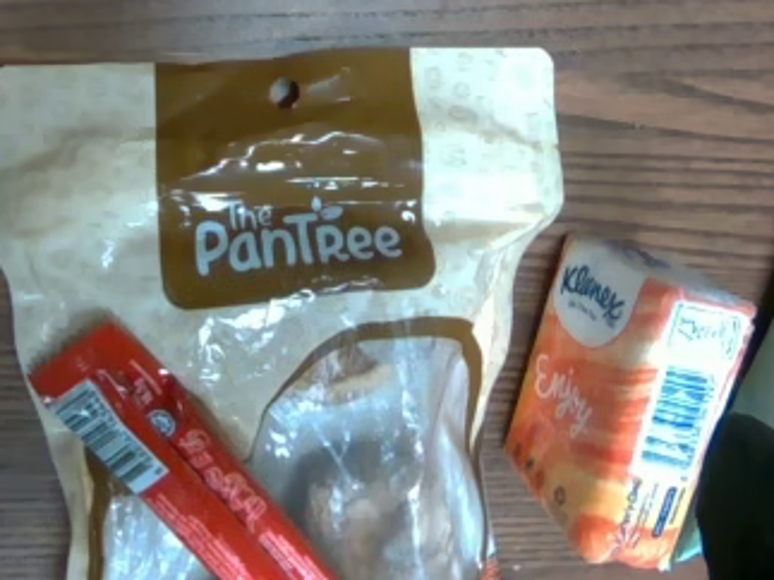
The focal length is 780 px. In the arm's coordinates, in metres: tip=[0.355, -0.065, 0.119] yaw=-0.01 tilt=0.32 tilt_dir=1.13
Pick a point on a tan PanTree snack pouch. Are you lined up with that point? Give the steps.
Tan PanTree snack pouch: at (281, 209)
Where the gripper would land: (216, 248)
Gap right in the picture: about 0.017 m
Gap up in the picture: about 0.008 m
Picture right, in the arm's axes = (cos(yaw), sin(yaw)) = (cos(-0.01), sin(-0.01)) = (1.000, -0.010)
Picture up, in the arm's axes = (-sin(yaw), cos(yaw)) = (0.010, 1.000)
Move = gap right * picture right + gap up * picture up = 0.017 * (1.000, -0.010) + 0.008 * (0.010, 1.000) = (0.017, 0.008) m
New position = tip + move = (0.355, -0.065) + (0.017, 0.008) = (0.372, -0.057) m
Distance to move = sqrt(0.017^2 + 0.008^2) = 0.019 m
Lined up (within 0.02 m)? 0.019 < 0.02, so yes
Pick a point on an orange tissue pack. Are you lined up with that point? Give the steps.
Orange tissue pack: at (643, 329)
Where the gripper would land: (216, 248)
Gap right in the picture: about 0.103 m
Gap up in the picture: about -0.017 m
Picture right, in the arm's axes = (cos(yaw), sin(yaw)) = (cos(-0.01), sin(-0.01)) = (1.000, -0.010)
Picture up, in the arm's axes = (-sin(yaw), cos(yaw)) = (0.010, 1.000)
Move = gap right * picture right + gap up * picture up = 0.103 * (1.000, -0.010) + (-0.017) * (0.010, 1.000) = (0.103, -0.018) m
New position = tip + move = (0.355, -0.065) + (0.103, -0.018) = (0.458, -0.083) m
Distance to move = sqrt(0.103^2 + (-0.018)^2) = 0.105 m
Lined up (within 0.02 m)? 0.105 >= 0.02, so no
